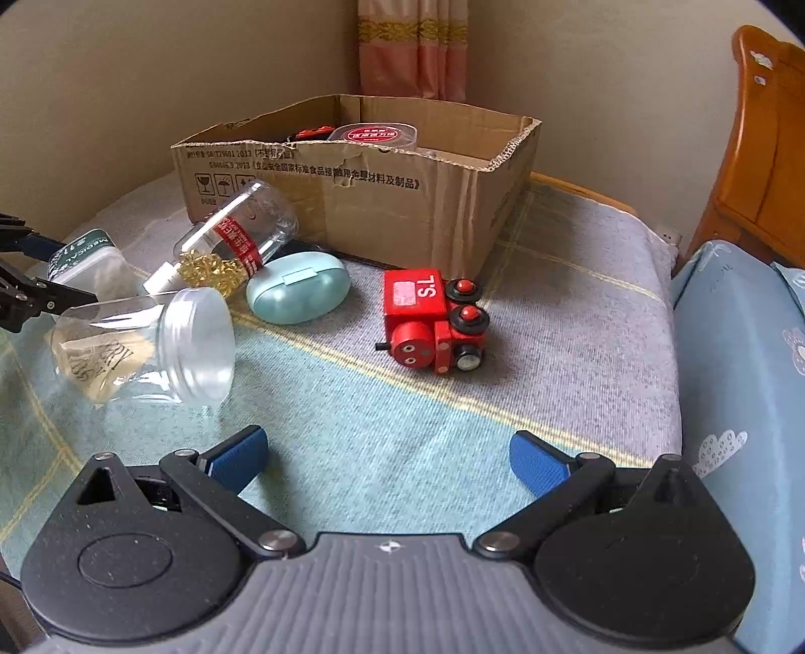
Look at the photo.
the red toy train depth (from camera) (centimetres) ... 17.1
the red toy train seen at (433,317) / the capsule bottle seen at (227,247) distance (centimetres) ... 11.5
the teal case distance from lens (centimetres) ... 19.2
